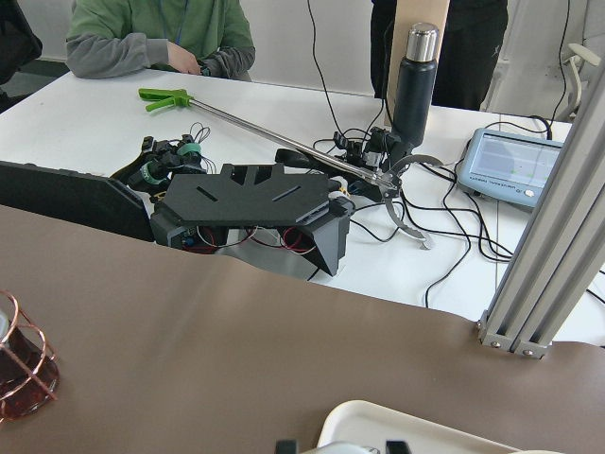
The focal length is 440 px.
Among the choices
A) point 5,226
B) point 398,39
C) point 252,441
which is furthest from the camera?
point 398,39

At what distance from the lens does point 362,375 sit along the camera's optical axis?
0.459 meters

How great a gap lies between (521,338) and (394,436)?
0.167 meters

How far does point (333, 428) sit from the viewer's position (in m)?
0.417

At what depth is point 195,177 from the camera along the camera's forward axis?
684mm

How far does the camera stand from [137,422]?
43.1 cm

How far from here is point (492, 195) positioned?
781mm

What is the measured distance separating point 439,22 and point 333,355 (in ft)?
2.190

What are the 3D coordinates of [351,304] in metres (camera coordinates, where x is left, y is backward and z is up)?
(-0.057, -0.525, -0.094)

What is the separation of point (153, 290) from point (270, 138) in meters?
0.481

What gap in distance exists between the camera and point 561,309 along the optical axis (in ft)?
1.353

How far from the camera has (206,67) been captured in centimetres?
137.0

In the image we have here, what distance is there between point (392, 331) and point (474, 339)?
3.49 inches

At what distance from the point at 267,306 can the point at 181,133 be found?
0.619 metres

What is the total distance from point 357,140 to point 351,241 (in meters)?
0.301

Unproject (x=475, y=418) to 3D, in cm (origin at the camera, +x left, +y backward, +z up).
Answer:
(-16.6, -42.3, -18.7)

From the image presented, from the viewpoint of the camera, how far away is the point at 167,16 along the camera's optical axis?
131.4 centimetres

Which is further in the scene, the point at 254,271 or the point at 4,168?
the point at 4,168

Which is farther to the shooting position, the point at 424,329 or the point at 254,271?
the point at 254,271

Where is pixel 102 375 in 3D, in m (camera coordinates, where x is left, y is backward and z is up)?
(0.215, -0.468, -0.161)

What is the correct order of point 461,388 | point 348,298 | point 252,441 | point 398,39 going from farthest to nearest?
point 398,39, point 348,298, point 461,388, point 252,441

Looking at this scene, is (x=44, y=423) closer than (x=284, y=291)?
Yes

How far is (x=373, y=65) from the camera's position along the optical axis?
1323 millimetres
